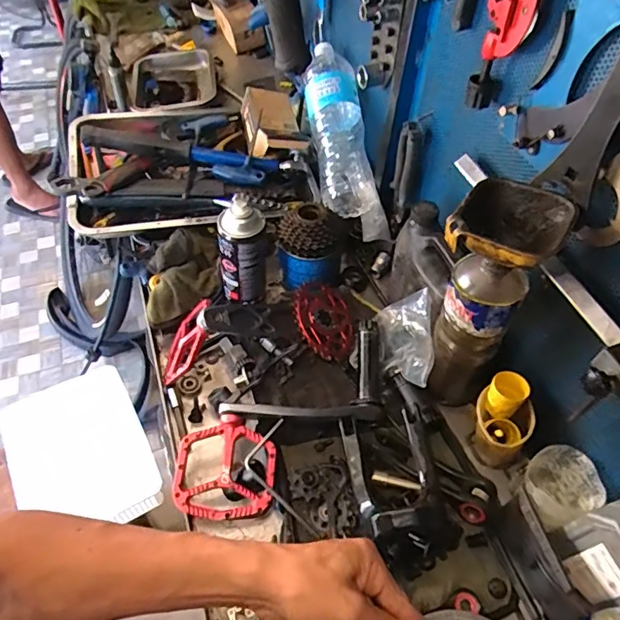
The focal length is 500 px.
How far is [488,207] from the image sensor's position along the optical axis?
1.674 ft

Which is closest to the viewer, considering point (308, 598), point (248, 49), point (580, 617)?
point (308, 598)

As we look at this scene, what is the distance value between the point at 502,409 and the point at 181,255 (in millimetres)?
479

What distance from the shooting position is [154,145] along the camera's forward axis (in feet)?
2.662

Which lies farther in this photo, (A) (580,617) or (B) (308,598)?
(A) (580,617)

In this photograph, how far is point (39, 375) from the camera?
1.689m

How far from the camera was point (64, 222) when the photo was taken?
6.891 feet

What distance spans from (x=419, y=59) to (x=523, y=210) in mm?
312

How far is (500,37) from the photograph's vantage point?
0.487 metres

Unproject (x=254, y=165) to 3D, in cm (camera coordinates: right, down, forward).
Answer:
(-9.2, -24.0, 82.6)

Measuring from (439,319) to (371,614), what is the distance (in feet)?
1.094

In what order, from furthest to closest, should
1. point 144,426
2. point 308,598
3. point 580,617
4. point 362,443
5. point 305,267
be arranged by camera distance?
point 144,426 → point 305,267 → point 362,443 → point 580,617 → point 308,598

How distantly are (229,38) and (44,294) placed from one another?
1172 mm

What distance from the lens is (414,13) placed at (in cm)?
62.8

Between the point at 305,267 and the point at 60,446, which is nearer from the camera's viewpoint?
the point at 305,267

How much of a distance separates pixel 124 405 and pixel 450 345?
1.237 metres

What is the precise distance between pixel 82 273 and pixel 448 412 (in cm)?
164.4

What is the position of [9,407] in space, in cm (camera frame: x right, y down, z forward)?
(-95.4, 30.8, 158.5)

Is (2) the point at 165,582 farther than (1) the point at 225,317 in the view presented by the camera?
No

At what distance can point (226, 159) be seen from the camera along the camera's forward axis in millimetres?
831

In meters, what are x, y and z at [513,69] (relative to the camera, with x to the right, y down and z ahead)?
(0.207, -0.246, 0.515)

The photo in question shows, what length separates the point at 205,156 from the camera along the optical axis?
831 mm

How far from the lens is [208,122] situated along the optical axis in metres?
0.926
